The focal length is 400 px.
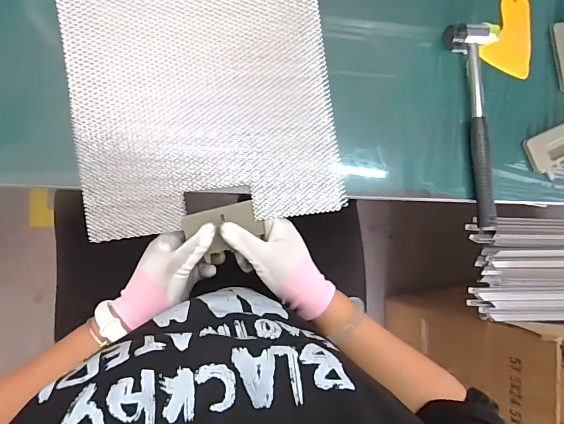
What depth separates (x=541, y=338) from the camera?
59.2 cm

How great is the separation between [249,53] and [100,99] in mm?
167

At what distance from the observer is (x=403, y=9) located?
2.909 ft

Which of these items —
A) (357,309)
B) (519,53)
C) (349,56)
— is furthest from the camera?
(349,56)

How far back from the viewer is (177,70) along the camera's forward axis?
43.5 centimetres

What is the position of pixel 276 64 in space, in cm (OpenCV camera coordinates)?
(-0.8, -16.2, 44.6)

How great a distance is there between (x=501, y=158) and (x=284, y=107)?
17.96 inches

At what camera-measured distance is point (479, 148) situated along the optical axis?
0.494 metres

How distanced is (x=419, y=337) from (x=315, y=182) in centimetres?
73.7

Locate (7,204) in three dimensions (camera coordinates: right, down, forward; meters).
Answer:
(-0.718, -0.019, 1.008)

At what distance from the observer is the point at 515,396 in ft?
2.048

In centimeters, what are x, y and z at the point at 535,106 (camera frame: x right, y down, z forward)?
(39.8, -16.7, 66.3)

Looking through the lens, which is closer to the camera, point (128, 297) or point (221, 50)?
point (128, 297)

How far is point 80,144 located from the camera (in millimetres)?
401

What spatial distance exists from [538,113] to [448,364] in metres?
0.466

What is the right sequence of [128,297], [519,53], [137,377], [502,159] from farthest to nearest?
1. [502,159]
2. [519,53]
3. [128,297]
4. [137,377]

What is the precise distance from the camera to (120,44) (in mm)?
423

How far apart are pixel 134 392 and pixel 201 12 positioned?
38.6 cm

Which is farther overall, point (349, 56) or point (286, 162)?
point (349, 56)

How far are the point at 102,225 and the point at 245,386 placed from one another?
0.237 m

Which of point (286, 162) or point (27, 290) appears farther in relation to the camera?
point (27, 290)

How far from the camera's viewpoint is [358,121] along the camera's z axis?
107.7cm

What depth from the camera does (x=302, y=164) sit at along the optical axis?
17.83 inches
